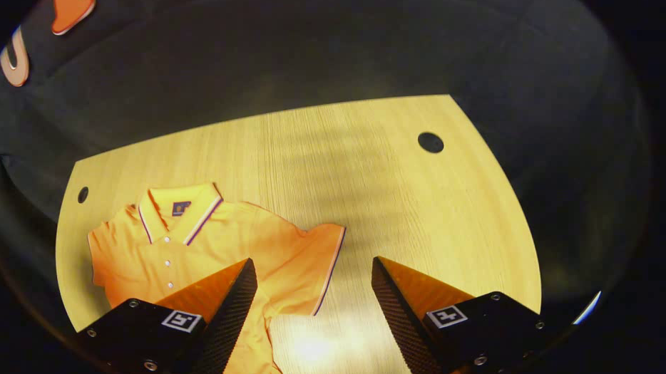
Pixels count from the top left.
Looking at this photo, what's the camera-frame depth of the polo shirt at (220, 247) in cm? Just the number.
30.6
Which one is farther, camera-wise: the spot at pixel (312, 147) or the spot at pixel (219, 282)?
spot at pixel (312, 147)
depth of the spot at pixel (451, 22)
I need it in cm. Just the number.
23.9
